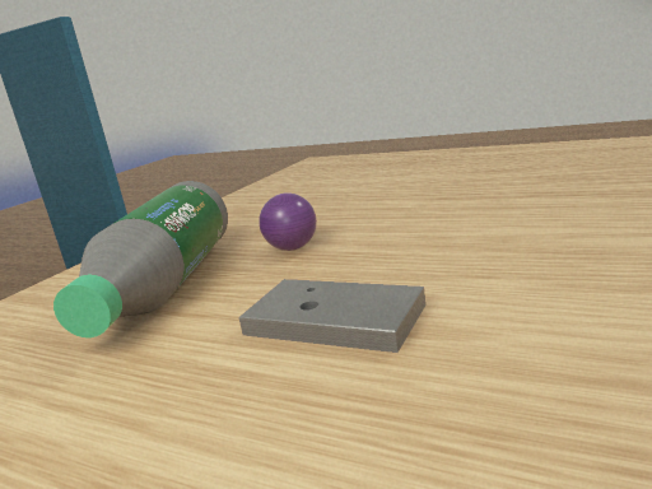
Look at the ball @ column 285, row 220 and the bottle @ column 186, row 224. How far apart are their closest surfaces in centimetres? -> 3.2 centimeters
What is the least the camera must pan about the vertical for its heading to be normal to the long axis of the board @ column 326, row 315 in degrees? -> 26°
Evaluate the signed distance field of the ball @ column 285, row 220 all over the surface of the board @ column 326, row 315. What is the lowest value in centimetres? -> 6.4 centimeters
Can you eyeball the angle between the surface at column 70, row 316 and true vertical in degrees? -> 0°
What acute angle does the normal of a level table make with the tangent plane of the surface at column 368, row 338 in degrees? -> 0°
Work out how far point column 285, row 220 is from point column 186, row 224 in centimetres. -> 6.8 centimeters
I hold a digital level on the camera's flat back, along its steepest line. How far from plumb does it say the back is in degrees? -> 19°
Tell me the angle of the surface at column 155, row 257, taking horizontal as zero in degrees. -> 70°
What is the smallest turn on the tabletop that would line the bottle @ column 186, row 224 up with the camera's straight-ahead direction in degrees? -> 9°
